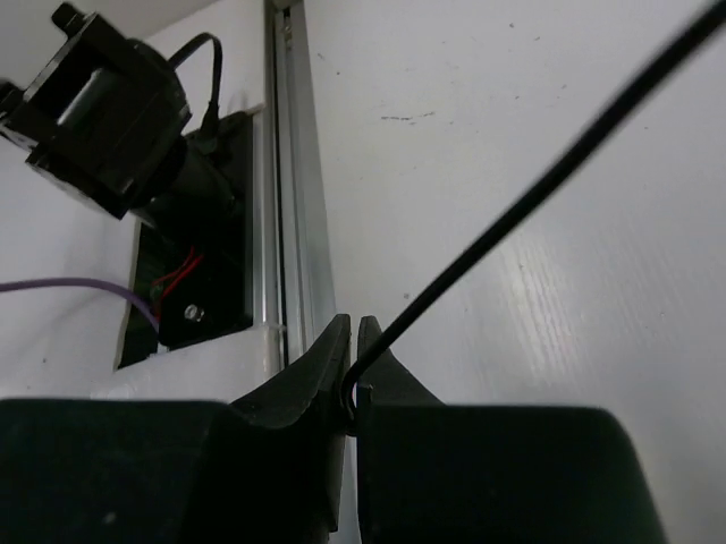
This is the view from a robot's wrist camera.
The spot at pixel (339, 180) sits 31.7 centimeters from the camera.
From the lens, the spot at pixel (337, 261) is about 28.8 centimeters away.
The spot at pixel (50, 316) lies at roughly 36.5 centimeters from the camera.
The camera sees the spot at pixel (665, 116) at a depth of 25.0 centimeters.
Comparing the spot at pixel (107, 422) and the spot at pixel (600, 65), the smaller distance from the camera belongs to the spot at pixel (107, 422).
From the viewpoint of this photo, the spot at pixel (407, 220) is 28.2 centimeters away.
